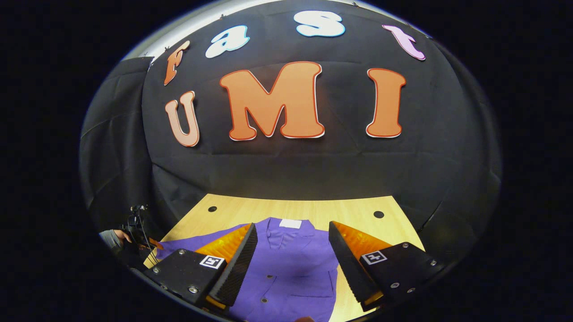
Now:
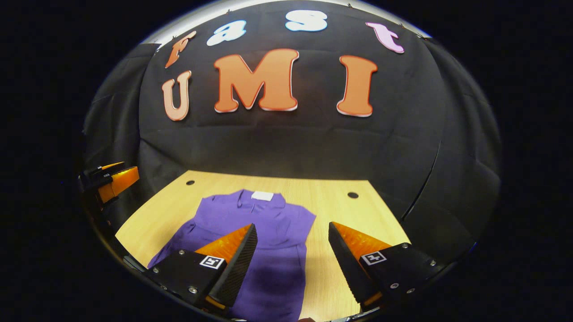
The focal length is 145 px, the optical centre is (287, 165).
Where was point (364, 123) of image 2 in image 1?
[392, 143]
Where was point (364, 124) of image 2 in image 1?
[393, 145]
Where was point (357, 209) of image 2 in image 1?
[382, 228]
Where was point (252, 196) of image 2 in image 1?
[280, 224]
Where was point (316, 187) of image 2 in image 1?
[343, 209]
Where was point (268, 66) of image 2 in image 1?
[286, 85]
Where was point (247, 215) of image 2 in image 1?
[277, 244]
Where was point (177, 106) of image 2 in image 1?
[186, 131]
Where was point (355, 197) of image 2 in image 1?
[380, 216]
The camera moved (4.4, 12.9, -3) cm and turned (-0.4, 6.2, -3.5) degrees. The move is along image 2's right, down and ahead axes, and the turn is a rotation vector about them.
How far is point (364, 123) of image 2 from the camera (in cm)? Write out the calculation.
In image 1: (392, 143)
Lens distortion: too large to triangulate
Depth by eye ≈ 53.2 cm
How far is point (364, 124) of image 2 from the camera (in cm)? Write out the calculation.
In image 1: (393, 145)
Lens distortion: too large to triangulate
Depth by eye ≈ 53.7 cm
